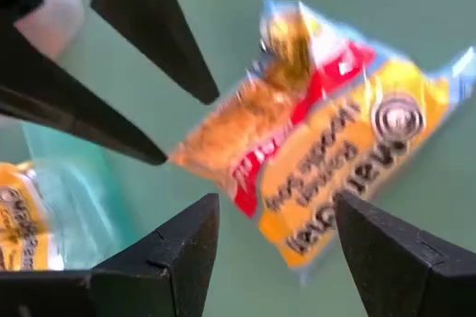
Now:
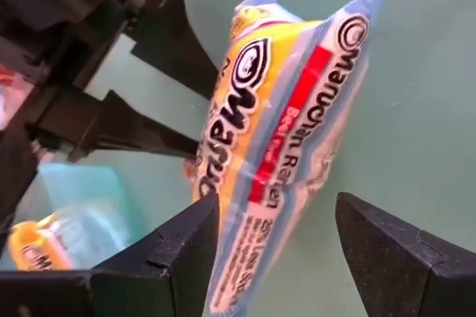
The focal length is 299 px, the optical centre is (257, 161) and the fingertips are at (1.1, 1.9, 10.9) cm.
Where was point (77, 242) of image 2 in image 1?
[54, 192]
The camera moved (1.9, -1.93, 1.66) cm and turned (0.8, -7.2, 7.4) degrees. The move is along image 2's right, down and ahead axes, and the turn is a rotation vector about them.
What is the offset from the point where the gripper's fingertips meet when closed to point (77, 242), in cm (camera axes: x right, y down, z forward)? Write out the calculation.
In image 1: (54, 192)
Lens distortion: small
With the camera's turn undone = (54, 192) rotated by (-0.8, 7.2, -7.4) degrees = (110, 216)
Parallax in x = 110 - 77 = 33 px
Pixels from centre = 110 - 257 = -147 px
Depth = (focal length × move right - pixels from centre × move ahead) / parallax = (299 × 1.9 - (-147) × 1.66) / 33 = (568.1 - (-244.02)) / 33 = 812.12 / 33 = 24.6 cm
Right of the camera ≈ -15.0 cm
Down from the camera ≈ 6.7 cm
Offset = (right, down, depth) - fingertips = (-15.0, 6.7, 24.6) - (1.1, 1.9, 10.9) = (-16.1, 4.8, 13.7) cm
If I closed now, would that point be between the fingertips? no
